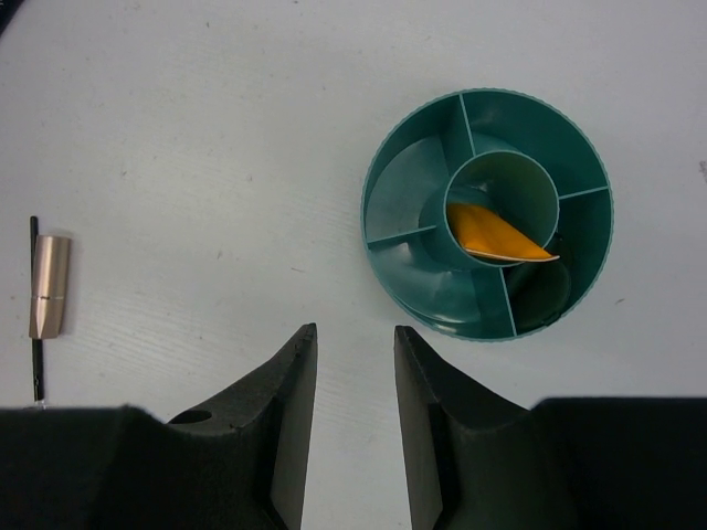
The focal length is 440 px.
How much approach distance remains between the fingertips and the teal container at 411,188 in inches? 7.0 inches
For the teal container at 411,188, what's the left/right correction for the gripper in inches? right: 1.7 inches
